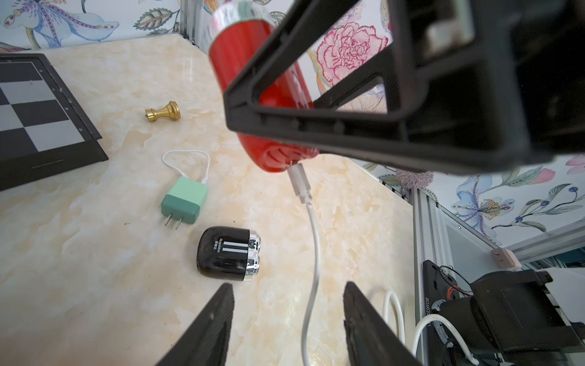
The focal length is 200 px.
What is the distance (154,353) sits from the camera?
18.5 cm

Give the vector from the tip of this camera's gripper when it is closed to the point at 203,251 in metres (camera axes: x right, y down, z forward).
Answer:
(-0.095, 0.024, 0.130)

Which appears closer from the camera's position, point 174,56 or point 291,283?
point 291,283

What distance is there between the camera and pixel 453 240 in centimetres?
47.7

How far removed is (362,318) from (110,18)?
62.1 cm

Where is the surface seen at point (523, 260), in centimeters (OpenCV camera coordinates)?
(57.5, 18.9, 50.4)

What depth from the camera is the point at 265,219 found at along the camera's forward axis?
31.3 centimetres

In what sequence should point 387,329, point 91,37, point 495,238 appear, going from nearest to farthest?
point 387,329, point 91,37, point 495,238

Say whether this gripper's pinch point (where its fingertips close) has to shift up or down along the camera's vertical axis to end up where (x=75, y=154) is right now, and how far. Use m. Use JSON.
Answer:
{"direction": "up", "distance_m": 0.076}

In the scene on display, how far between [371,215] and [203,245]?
0.32m

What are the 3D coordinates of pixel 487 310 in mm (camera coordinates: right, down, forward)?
(244, 153, 253)

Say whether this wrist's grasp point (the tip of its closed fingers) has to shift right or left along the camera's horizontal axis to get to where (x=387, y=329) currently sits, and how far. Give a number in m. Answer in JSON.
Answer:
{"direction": "right", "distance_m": 0.032}

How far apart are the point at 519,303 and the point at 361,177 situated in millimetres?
295

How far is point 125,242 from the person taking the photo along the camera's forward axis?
225mm

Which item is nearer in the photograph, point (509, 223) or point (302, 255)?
point (302, 255)

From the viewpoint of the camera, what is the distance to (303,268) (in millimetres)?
291

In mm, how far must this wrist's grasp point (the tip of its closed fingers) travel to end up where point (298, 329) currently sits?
191

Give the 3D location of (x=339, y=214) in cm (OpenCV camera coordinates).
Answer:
(9.2, 6.2, 38.1)

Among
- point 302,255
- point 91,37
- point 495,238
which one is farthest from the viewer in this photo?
point 495,238

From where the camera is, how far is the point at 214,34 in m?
0.08

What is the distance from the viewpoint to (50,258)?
0.635 ft

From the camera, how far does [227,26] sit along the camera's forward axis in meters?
0.08

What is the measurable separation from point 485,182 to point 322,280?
46.7cm

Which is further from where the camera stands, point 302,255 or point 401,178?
point 401,178

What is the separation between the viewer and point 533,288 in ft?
0.78

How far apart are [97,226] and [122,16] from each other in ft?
1.46

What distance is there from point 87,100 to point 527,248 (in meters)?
0.94
